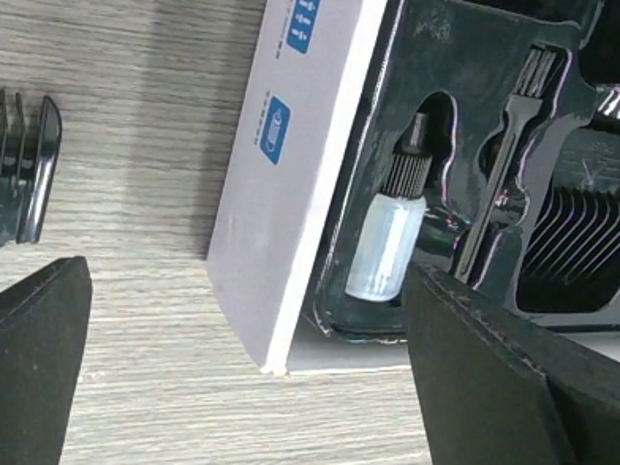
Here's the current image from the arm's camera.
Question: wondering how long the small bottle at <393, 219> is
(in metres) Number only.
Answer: 0.053

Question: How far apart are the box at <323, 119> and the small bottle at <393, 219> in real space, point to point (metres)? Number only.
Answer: 0.040

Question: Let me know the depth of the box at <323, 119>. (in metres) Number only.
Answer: 0.159

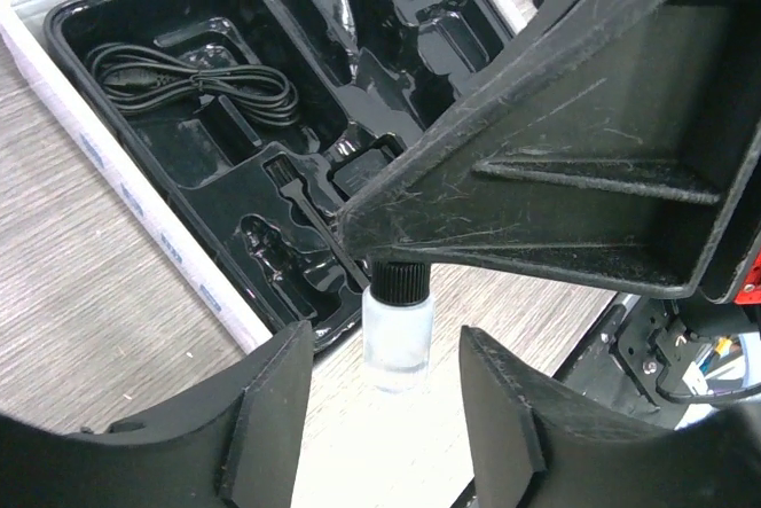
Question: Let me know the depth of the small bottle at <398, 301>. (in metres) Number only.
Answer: 0.130

